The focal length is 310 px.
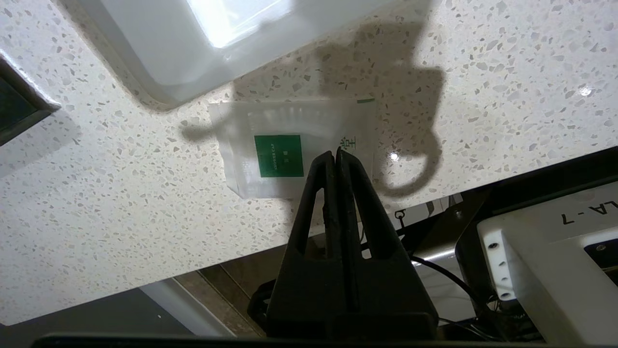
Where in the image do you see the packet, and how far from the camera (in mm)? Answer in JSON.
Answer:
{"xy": [289, 145], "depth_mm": 191}

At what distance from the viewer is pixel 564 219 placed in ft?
0.991

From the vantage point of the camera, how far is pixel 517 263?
0.316 meters

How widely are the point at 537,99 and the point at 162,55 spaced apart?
0.744ft

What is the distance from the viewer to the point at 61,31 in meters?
0.170

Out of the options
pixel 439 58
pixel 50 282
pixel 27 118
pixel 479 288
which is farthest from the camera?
pixel 479 288

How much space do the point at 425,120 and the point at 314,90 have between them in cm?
6.9

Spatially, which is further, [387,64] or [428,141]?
[428,141]

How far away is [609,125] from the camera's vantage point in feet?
0.596

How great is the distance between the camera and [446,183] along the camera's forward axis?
21.1cm

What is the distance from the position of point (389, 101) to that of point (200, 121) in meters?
0.115

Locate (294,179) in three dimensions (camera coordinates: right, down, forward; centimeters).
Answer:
(-0.9, 0.1, 20.3)

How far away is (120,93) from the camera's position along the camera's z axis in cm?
18.6

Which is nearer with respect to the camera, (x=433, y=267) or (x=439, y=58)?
(x=439, y=58)

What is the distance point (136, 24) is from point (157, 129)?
0.065 meters

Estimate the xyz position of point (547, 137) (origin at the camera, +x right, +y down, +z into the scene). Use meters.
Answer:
(0.145, -0.024, 0.188)

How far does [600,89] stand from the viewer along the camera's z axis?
0.171 meters

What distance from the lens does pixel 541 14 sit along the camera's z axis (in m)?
0.156
